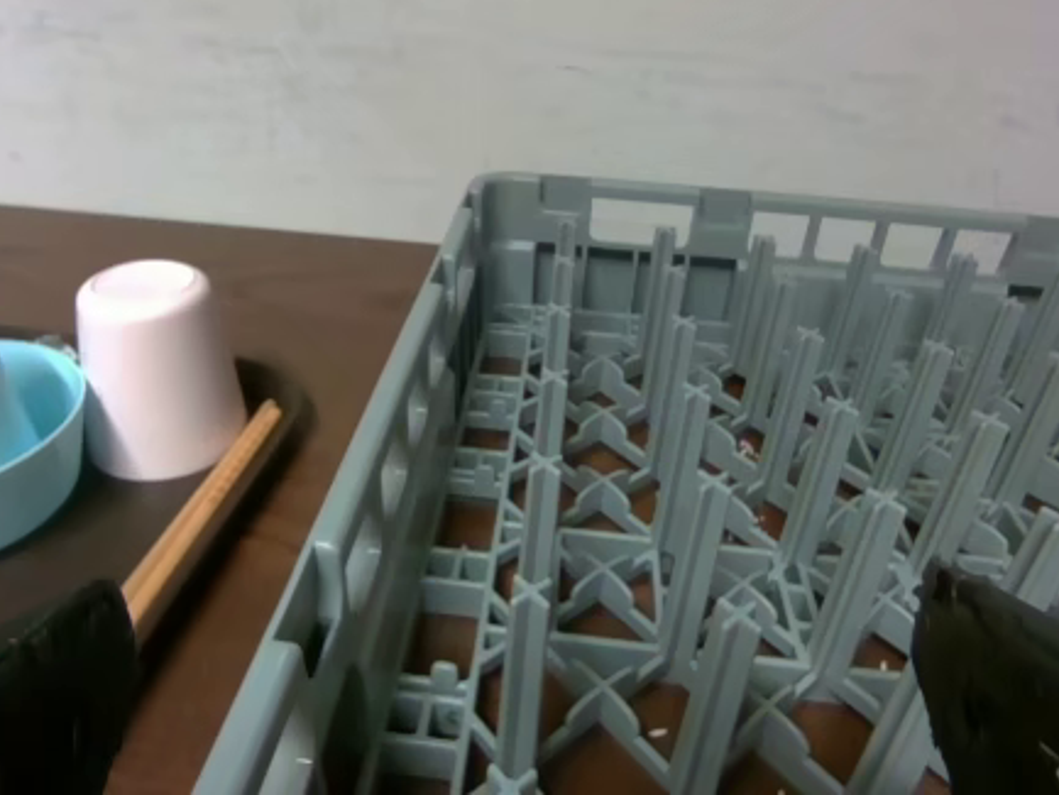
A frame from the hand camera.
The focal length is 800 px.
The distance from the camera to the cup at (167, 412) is 0.348 m.
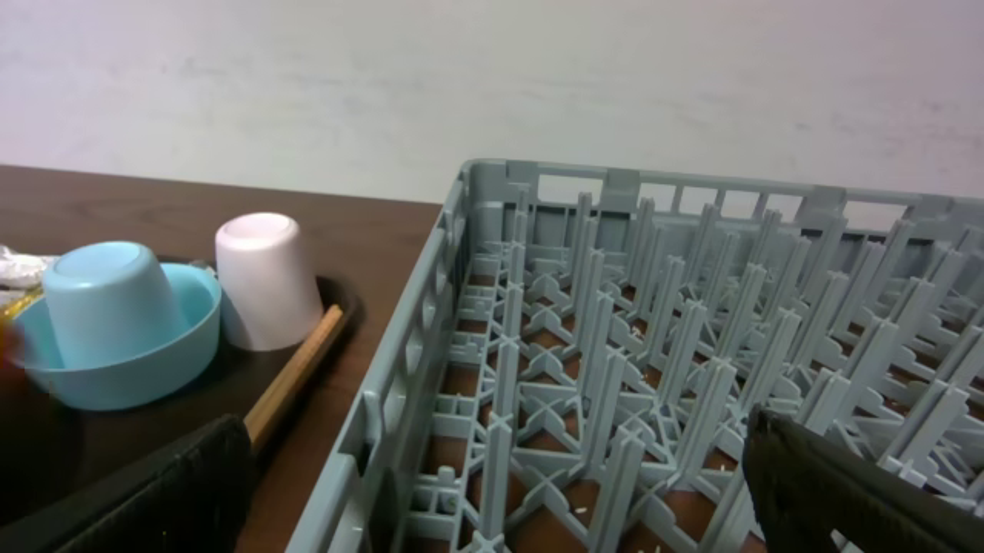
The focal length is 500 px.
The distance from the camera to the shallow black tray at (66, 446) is 0.284 m.
